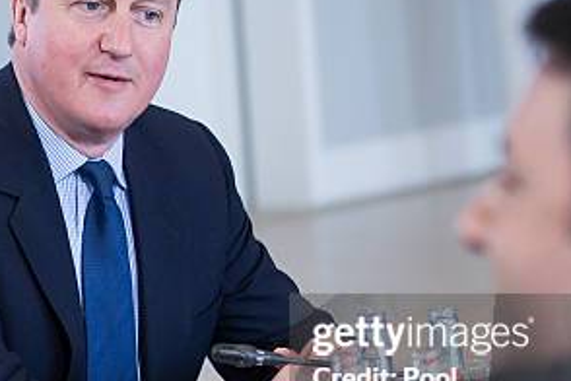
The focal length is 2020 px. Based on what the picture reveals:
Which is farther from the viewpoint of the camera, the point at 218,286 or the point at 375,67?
the point at 375,67

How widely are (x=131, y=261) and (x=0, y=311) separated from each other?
0.19 m

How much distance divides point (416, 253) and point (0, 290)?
4938 millimetres

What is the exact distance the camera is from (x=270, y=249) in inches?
289

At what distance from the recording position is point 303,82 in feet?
28.0

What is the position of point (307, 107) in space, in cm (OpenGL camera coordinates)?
(9, 35, -857)

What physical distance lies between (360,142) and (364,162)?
0.09 metres

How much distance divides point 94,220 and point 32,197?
9cm

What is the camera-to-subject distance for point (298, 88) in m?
8.56

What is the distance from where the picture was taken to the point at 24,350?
2265 millimetres

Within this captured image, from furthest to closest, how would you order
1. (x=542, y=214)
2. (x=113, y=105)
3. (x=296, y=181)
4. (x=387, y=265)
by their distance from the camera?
(x=296, y=181) → (x=387, y=265) → (x=113, y=105) → (x=542, y=214)

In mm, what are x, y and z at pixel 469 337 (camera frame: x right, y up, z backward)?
(198, -158, -2192)

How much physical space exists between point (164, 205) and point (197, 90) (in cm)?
602

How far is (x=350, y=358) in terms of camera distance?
2.21m

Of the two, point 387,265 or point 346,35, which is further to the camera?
point 346,35

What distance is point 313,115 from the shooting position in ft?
28.2

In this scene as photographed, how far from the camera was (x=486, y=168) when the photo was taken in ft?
31.3

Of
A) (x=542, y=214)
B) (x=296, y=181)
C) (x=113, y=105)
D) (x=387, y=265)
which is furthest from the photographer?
(x=296, y=181)

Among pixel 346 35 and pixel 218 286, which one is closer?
pixel 218 286

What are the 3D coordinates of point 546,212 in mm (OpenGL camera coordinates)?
(133, -11, -1035)

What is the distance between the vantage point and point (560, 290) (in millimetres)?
1074

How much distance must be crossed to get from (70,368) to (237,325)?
0.35 meters

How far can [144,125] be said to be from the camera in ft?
8.37
